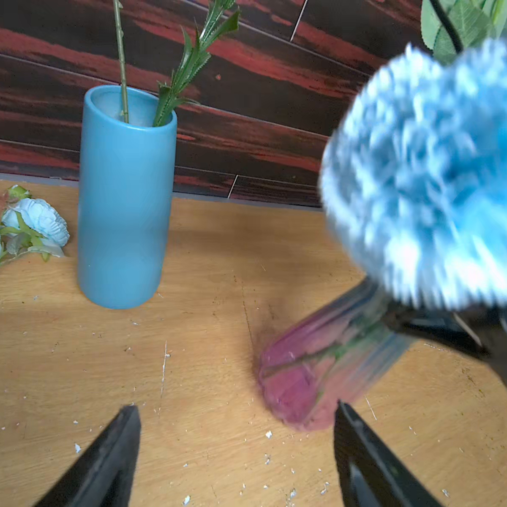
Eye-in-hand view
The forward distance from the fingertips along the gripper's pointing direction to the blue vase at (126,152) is 6.8 in.
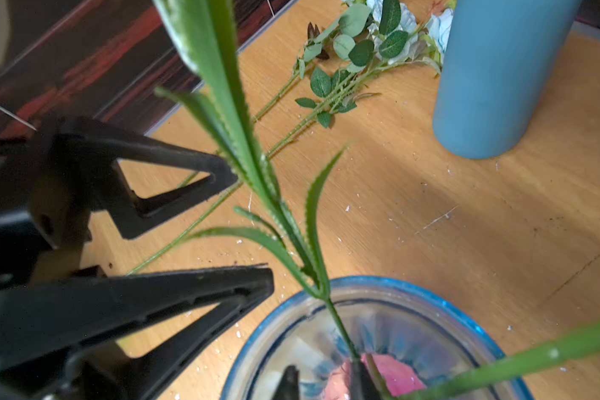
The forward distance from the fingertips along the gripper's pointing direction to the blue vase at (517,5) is 7.1 in.
